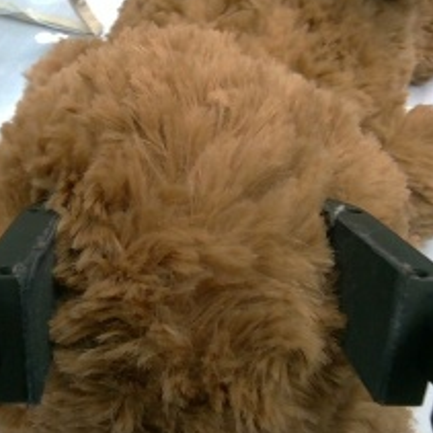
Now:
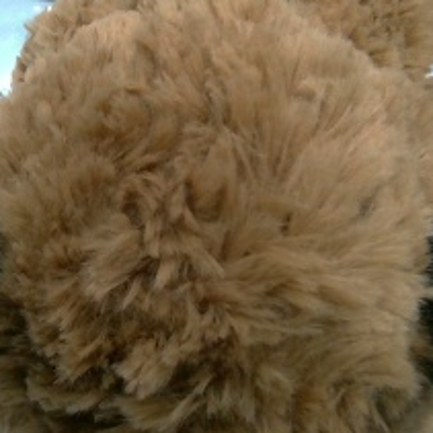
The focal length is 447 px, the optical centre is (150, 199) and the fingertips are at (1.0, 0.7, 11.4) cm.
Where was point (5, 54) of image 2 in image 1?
[13, 82]
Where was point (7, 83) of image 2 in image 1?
[16, 110]
